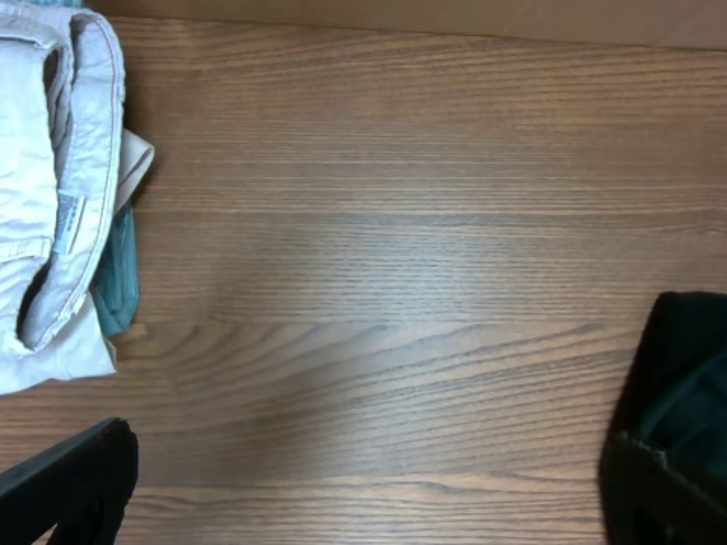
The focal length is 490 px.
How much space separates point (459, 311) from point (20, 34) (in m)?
0.35

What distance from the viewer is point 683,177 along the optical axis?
0.44 meters

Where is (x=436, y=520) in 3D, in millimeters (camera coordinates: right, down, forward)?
(58, 197, 387)

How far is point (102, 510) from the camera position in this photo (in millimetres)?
85

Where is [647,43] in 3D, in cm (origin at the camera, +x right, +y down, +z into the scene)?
(26.2, -21.2, 44.4)

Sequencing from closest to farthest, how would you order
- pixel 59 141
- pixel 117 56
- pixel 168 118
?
pixel 59 141
pixel 117 56
pixel 168 118

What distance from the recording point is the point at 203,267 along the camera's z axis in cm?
39.4

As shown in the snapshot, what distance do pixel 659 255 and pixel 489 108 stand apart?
0.20m

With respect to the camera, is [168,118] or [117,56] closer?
[117,56]

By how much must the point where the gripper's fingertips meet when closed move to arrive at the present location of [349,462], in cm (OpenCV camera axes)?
(-1.2, 11.6, 29.1)

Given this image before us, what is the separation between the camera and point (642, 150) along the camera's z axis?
0.44m

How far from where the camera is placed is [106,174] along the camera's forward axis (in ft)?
1.02

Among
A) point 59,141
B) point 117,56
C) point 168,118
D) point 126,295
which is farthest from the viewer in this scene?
point 168,118

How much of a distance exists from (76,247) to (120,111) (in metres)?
0.10

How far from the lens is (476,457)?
395mm

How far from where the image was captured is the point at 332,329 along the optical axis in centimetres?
39.7

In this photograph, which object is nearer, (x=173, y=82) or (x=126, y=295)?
(x=126, y=295)

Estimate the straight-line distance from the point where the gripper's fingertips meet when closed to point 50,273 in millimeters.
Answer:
270

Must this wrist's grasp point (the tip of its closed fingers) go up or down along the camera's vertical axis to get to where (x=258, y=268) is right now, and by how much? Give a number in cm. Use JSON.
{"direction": "up", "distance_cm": 3.7}

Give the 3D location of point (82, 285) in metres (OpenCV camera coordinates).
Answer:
(-0.163, 0.008, 0.287)

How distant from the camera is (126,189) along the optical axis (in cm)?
34.9

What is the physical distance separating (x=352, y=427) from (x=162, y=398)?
14.8 cm

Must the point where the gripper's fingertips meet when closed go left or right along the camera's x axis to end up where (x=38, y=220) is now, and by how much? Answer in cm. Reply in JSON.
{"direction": "left", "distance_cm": 19.4}

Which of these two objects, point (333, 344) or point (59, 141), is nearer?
point (59, 141)

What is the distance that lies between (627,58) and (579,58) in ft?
0.16

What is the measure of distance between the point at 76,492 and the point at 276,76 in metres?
0.40

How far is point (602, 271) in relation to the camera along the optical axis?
1.387 ft
